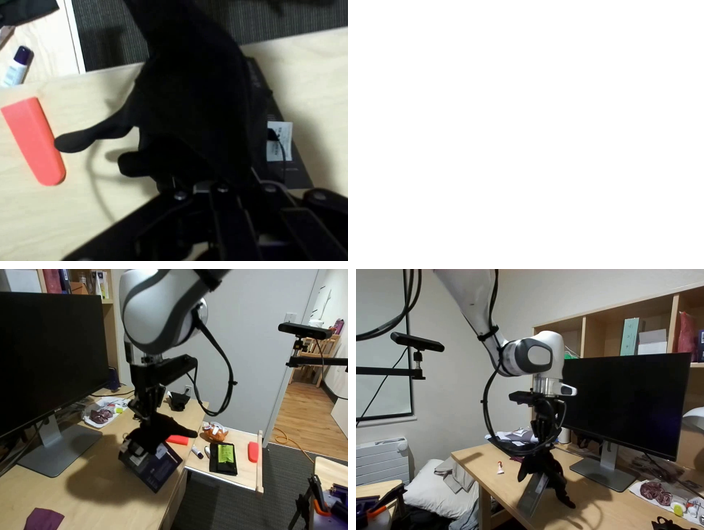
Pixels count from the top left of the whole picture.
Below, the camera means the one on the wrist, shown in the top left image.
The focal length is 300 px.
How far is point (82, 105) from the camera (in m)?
0.357
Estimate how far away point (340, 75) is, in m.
0.336
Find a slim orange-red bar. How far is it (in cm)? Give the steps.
Position in the image: (34, 141)
Edge pixels: (17, 101), (55, 185)
Apparent size = √((55 − 17)² + (185 − 101)²) = 92 px
Real size ≈ 10.7 cm
Distance from the camera = focal length × real size / apparent size = 300 × 10.7 / 92 = 34.9 cm
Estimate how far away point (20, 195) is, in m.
0.395
